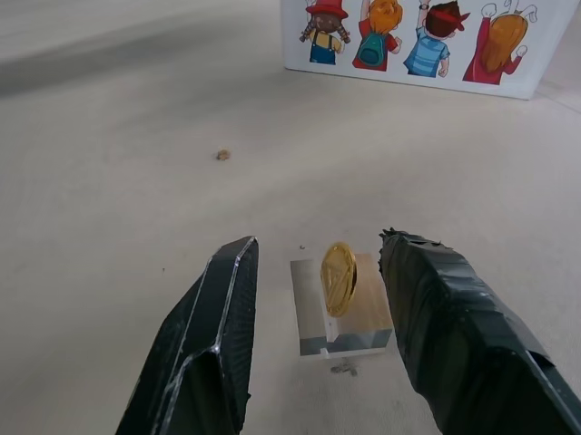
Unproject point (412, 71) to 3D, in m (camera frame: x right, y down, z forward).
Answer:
(0.093, -0.108, 0.260)

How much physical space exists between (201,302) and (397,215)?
5.21 inches

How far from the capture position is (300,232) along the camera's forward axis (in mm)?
173

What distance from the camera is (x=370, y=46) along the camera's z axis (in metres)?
0.258

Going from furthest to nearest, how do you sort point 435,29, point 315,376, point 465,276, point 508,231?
1. point 435,29
2. point 508,231
3. point 315,376
4. point 465,276

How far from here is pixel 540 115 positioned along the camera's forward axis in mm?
237

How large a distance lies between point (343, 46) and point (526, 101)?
13.6 centimetres

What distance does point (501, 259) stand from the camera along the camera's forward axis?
0.158 meters

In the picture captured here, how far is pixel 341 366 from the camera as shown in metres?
0.125

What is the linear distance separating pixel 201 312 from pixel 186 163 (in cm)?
16.3

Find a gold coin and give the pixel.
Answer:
(338, 278)

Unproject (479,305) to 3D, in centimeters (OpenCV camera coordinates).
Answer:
(3.5, 1.5, 6.3)

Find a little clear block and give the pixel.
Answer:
[349, 320]

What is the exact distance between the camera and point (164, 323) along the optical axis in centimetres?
6.7

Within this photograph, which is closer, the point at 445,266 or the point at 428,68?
the point at 445,266

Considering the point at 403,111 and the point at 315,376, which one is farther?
the point at 403,111

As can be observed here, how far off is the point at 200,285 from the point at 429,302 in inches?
1.79

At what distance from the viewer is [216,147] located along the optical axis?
0.225m

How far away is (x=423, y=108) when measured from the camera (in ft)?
0.818
